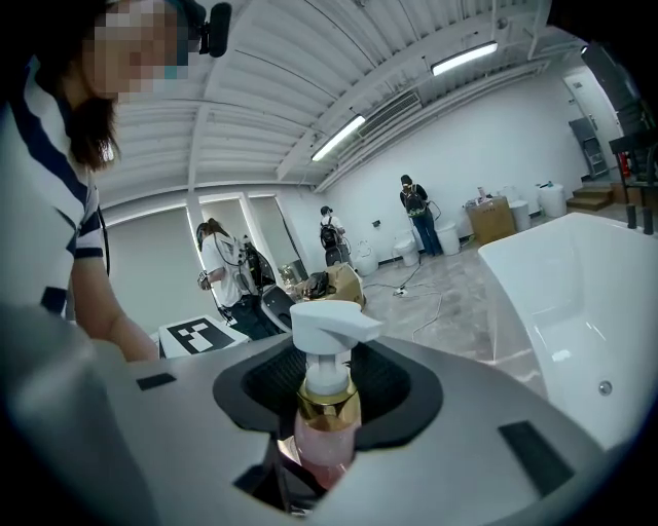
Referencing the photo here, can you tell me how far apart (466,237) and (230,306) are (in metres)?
3.784

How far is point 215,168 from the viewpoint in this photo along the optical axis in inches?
79.56

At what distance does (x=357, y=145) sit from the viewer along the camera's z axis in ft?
9.513

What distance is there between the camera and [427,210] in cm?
244.6

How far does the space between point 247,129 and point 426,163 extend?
3173mm

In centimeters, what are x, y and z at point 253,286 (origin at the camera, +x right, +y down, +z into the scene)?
(-59.3, 22.1, 112.7)

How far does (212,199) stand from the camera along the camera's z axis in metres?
2.277

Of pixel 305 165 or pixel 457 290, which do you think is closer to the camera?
pixel 457 290

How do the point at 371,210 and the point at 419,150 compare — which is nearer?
the point at 419,150

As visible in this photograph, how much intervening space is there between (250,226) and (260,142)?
1.484 m

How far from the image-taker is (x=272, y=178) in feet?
9.635

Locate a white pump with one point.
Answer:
(330,322)

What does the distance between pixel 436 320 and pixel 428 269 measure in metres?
1.311

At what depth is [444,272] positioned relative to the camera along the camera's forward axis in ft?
5.978

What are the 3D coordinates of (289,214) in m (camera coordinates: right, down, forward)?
(-0.914, -0.979, 3.382)

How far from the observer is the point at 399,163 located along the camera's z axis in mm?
2851

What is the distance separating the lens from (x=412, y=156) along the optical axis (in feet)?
8.627

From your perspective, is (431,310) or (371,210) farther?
(371,210)
